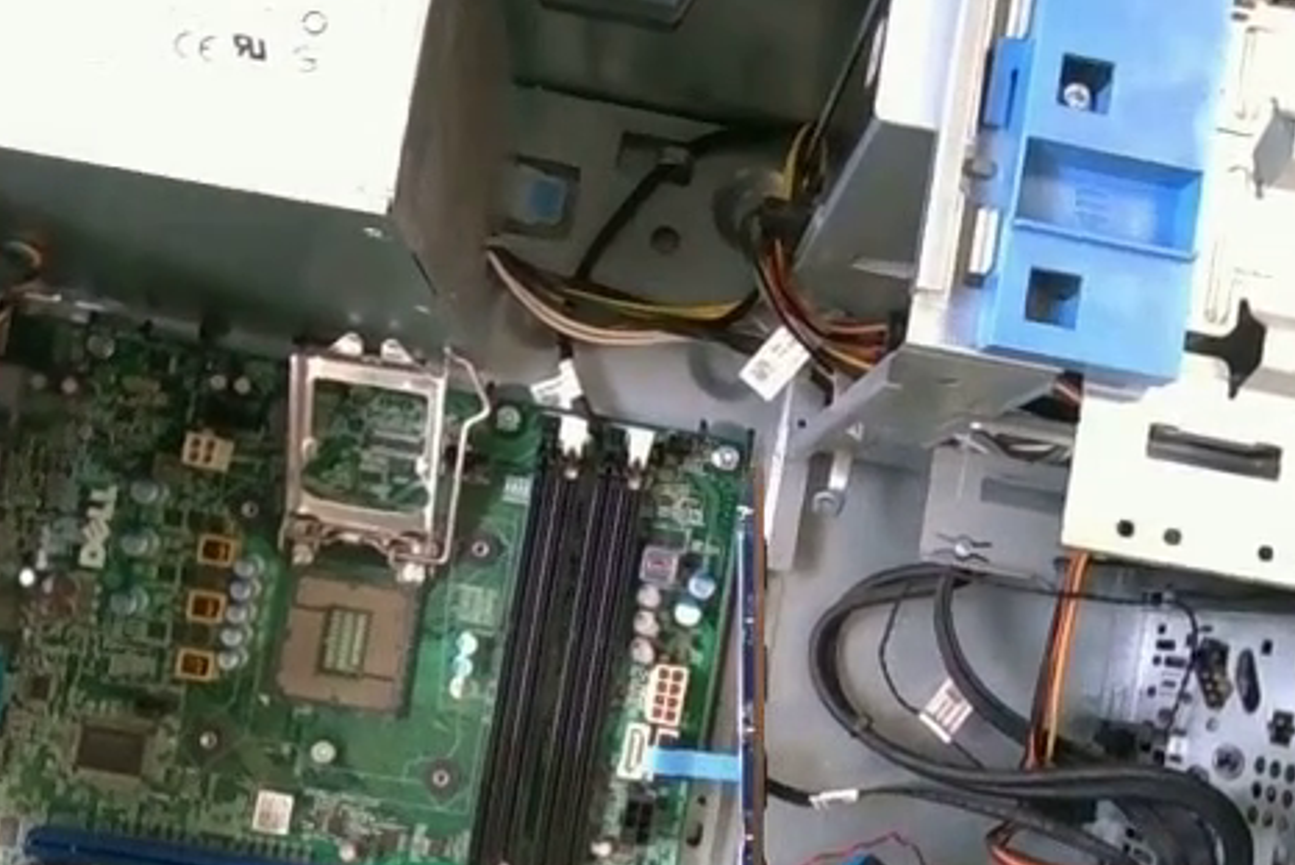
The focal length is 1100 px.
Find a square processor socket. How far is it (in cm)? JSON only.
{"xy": [351, 629], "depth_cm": 35.3}
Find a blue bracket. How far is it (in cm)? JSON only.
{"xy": [1099, 101], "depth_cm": 21.6}
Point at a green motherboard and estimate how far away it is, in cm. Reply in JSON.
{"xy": [240, 774], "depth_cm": 35.0}
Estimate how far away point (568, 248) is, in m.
0.37
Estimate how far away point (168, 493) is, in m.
0.35
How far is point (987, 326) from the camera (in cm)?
21.4
